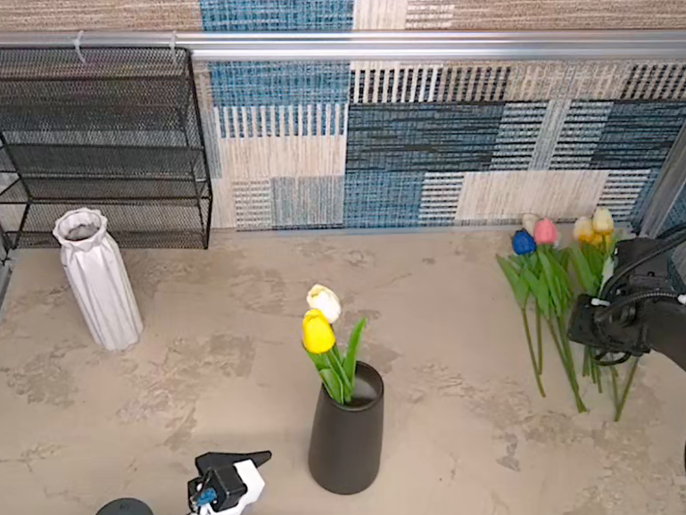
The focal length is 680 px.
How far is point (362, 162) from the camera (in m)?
1.177
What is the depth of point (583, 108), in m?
1.109
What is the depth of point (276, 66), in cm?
102.8
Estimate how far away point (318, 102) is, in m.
1.087
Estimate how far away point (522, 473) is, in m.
0.947
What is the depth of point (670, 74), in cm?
105.5
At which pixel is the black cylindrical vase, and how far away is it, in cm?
(343, 447), 91.3 cm
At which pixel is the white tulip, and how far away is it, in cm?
(343, 370), 78.2 cm
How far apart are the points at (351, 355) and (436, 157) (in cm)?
53.0
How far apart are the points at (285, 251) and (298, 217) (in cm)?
7.5
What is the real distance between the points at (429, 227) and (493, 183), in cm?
14.2
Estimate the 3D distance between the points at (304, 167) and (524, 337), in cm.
46.8
